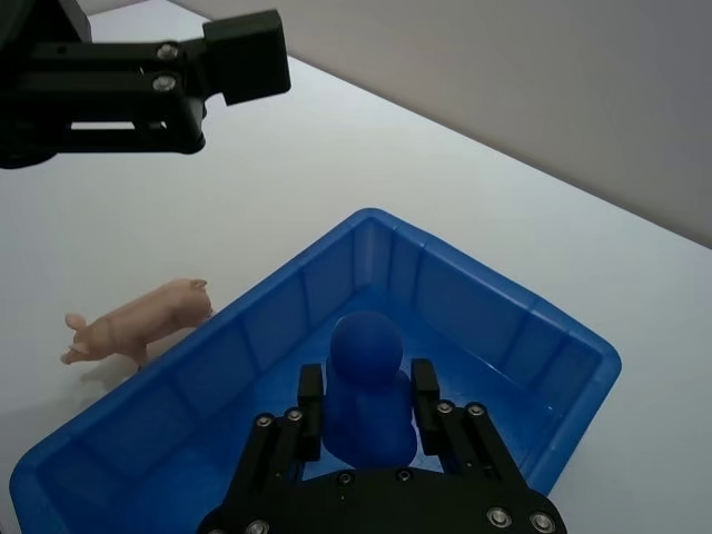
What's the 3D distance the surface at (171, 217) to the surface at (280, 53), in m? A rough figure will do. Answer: 0.34 m
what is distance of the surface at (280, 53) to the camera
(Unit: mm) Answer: 108 mm
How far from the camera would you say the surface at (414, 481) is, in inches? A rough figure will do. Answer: 4 in
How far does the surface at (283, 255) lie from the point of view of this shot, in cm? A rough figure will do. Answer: 38 cm
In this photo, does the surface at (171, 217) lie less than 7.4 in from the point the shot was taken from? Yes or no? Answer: no
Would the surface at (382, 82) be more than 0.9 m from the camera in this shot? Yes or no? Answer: no
